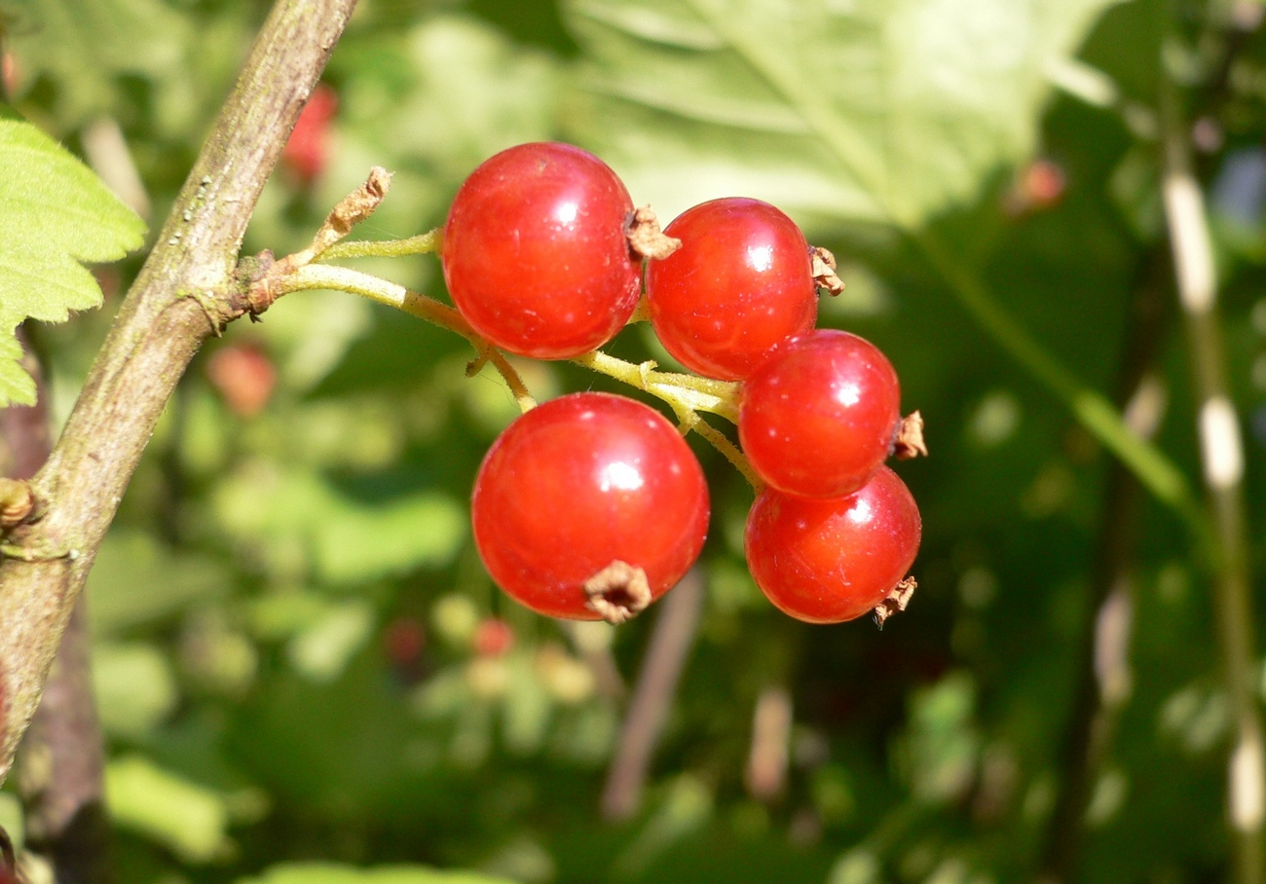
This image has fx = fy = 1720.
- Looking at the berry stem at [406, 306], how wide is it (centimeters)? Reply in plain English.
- From the image, the width of the berry stem at [406, 306] is estimated at 0.1 cm.
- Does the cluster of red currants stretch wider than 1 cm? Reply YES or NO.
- YES.
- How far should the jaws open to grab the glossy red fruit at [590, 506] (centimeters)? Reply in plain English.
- The glossy red fruit at [590, 506] has a width of 1.0 cm.
